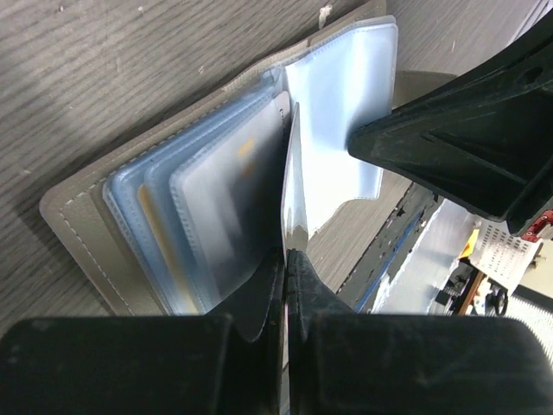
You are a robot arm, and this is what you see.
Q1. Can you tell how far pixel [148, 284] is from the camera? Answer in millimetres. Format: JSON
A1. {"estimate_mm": 115}

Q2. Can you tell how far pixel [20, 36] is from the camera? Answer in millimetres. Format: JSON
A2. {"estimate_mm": 74}

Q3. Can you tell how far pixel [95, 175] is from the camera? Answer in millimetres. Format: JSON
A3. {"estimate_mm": 92}

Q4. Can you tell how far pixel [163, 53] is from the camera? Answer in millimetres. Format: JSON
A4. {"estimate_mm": 99}

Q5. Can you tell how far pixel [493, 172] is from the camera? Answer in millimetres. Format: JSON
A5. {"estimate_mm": 164}

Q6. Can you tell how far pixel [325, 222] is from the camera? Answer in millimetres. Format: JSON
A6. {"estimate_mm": 203}

